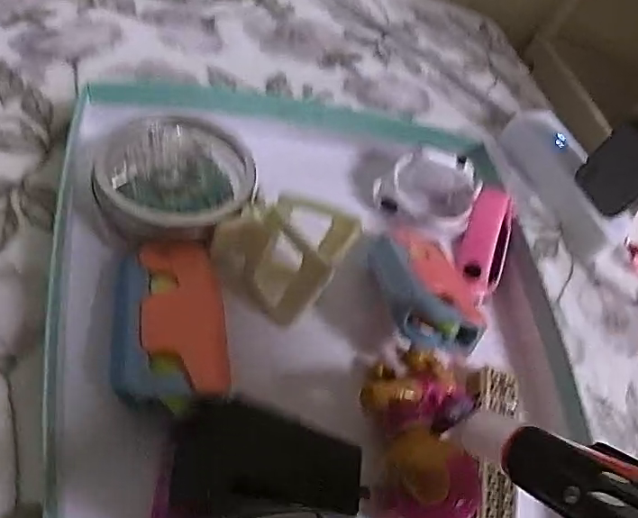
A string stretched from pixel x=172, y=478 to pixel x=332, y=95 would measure 266 mm.
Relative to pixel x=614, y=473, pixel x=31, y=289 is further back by 88 mm.
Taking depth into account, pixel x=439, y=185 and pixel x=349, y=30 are 179 mm apart.
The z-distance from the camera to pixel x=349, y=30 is 413 mm.
